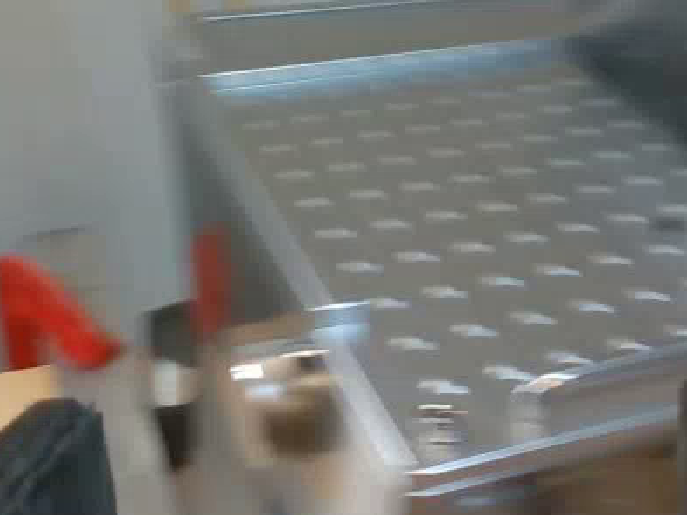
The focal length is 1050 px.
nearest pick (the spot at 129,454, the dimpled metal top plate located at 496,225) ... dimpled metal top plate located at 496,225
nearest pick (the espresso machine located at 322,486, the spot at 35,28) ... espresso machine located at 322,486
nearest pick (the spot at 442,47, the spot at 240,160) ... spot at 240,160
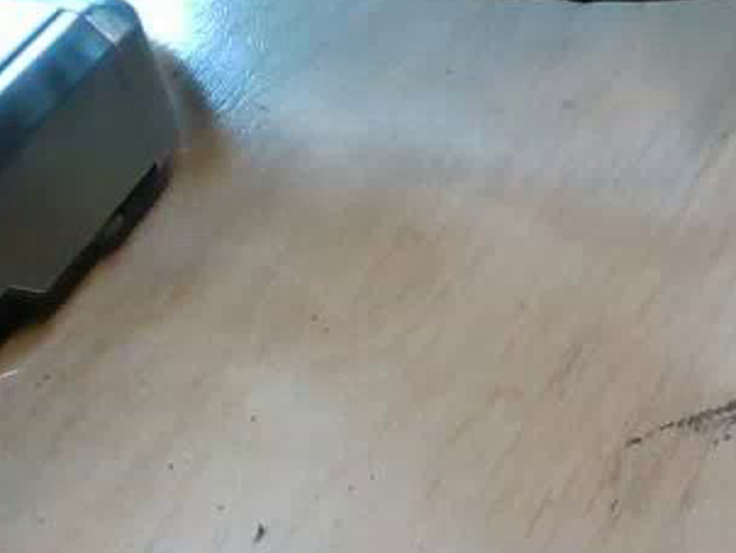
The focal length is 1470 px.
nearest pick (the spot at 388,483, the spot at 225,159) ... spot at 388,483
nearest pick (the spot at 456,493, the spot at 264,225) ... spot at 456,493
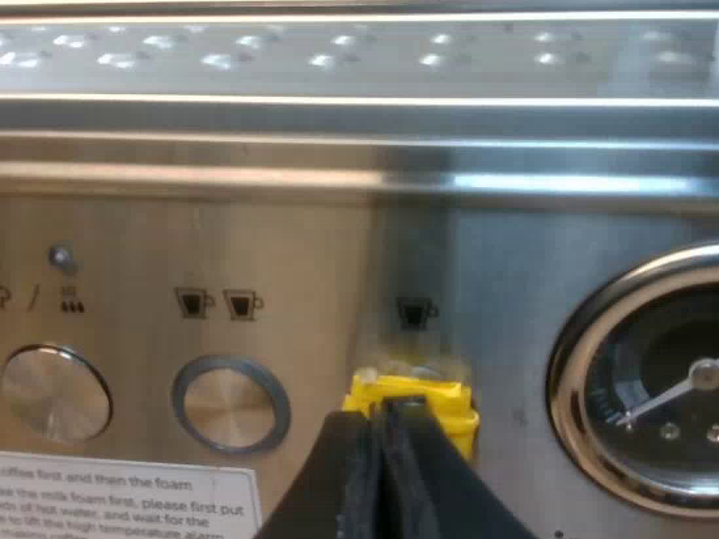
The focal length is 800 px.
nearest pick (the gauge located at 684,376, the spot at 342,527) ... spot at 342,527
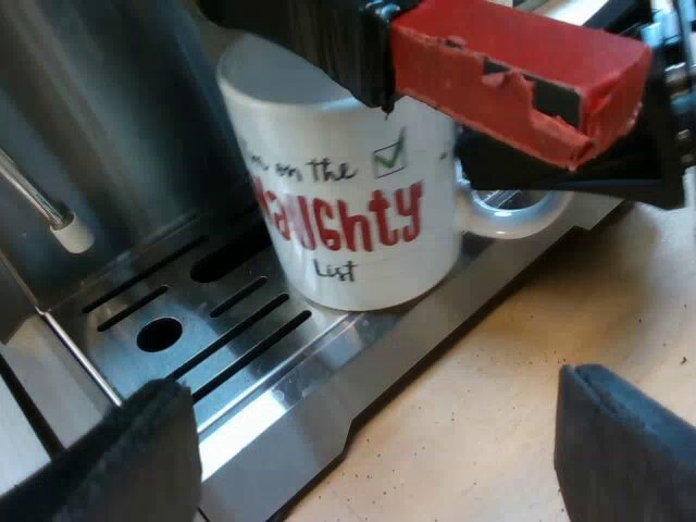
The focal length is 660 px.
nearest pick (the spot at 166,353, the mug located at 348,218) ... mug located at 348,218
